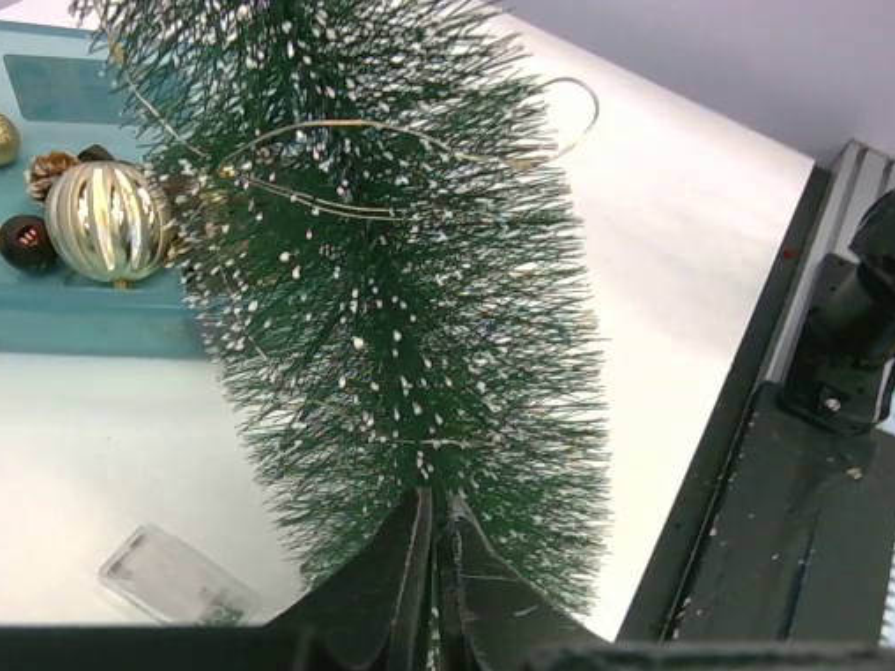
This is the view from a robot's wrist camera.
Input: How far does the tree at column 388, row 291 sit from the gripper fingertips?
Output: 0.050 m
